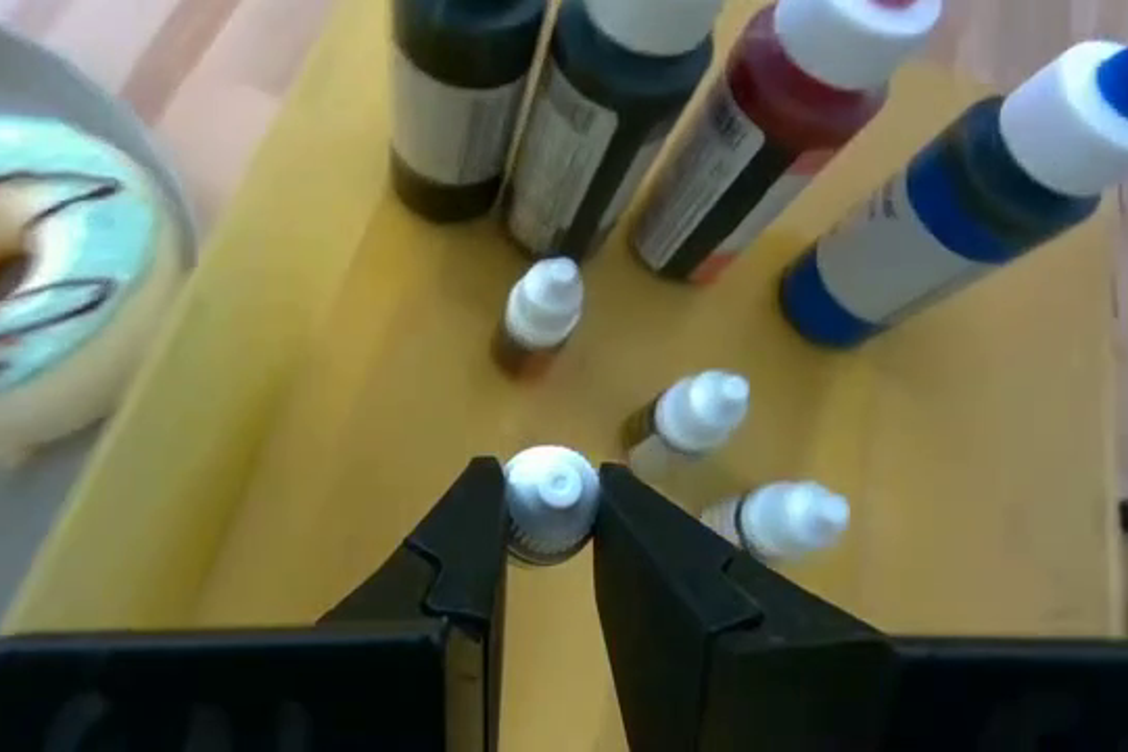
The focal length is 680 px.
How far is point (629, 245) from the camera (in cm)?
21.3
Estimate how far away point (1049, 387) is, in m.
0.224
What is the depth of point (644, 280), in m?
0.211
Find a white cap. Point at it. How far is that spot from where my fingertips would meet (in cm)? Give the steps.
Where the fingertips would meet: at (567, 500), depth ~ 11.0 cm
White cap: at (552, 479), depth ~ 9.7 cm
Forward = object depth - fingertip depth = 9.7 - 11.0 = -1.3 cm
Right of the fingertips ~ -0.3 cm
Down from the fingertips ~ -0.5 cm
Distance = sqrt(forward**2 + right**2 + down**2) = sqrt((-1.3)**2 + (-0.3)**2 + (-0.5)**2) = 1.4 cm
